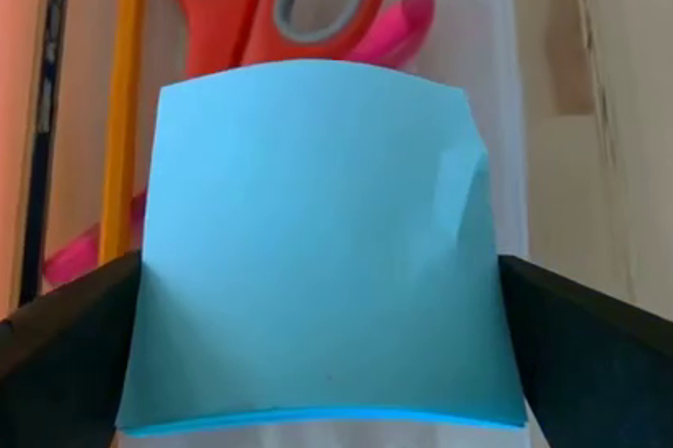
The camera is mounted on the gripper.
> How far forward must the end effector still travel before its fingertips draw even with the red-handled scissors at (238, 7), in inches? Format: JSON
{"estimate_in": 2.3}
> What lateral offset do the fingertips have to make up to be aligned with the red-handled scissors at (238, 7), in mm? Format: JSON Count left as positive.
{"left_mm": 23}
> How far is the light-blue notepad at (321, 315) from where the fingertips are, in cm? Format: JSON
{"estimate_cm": 2.7}
